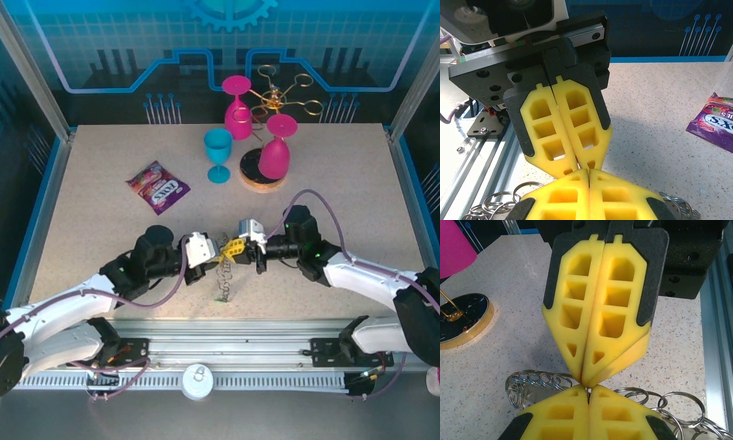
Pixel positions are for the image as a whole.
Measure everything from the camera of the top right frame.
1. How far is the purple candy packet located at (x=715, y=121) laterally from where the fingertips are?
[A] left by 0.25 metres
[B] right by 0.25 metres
[B] right by 0.25 metres
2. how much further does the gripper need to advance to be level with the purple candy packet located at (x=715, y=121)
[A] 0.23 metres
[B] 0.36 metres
[A] 0.23 metres
